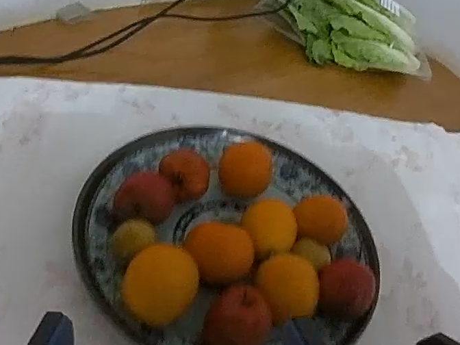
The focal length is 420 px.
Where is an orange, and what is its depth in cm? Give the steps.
Location: (159, 284)
Edges: (137, 319), (181, 249)
Apparent span = sqrt((181 - 137)^2 + (319 - 249)^2) = 83 px
Real span ≈ 3.7 cm
Depth = focal length * real span / apparent span = 420 * 3.7 / 83 = 18.7 cm
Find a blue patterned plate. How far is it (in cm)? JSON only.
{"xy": [296, 179], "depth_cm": 27.4}
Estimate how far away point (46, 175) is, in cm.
25.7
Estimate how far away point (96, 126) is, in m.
0.300
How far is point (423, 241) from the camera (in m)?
0.269
